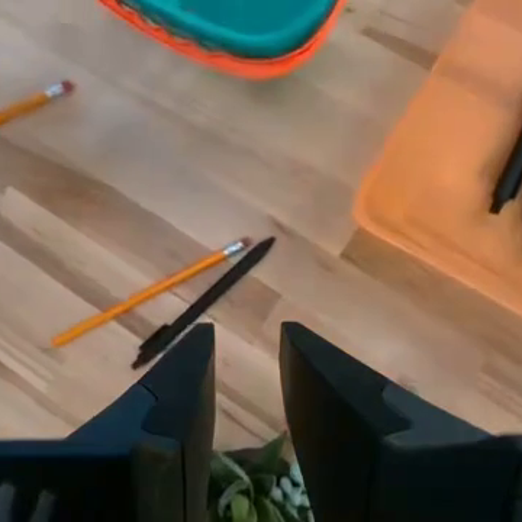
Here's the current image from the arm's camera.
direction to move the orange tray @ column 489, row 218 to reach the pen @ column 202, row 303, left or right: left
The answer for where the pen @ column 202, row 303 is vertically in the image relative to the orange tray @ column 489, row 218 is down.
